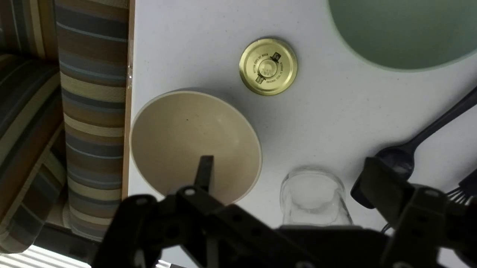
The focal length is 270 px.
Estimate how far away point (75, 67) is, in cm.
42.0
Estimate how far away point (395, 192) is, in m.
0.128
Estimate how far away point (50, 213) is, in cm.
56.6
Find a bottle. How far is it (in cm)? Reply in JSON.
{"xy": [313, 197], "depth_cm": 36.2}
